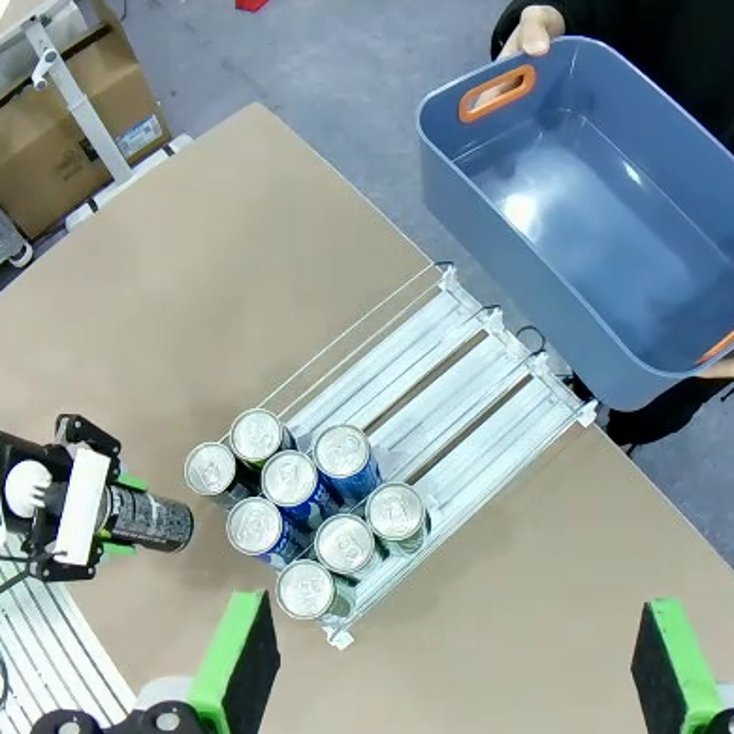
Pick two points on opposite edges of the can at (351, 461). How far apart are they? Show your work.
True size ~ 4.7 cm
Endpoints: (324, 475), (371, 451)
Apparent size = sqrt((371 - 324)**2 + (475 - 451)**2) = 53 px
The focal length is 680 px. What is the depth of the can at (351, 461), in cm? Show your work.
Depth = focal length * true size / apparent size = 680 * 4.7 / 53 = 60.3 cm
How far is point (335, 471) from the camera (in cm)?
59.6
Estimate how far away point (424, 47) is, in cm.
207.6
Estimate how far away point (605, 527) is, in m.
0.719
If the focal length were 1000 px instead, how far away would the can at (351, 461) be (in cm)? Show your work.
Depth = focal length * true size / apparent size = 1000 * 4.7 / 53 = 88.7 cm
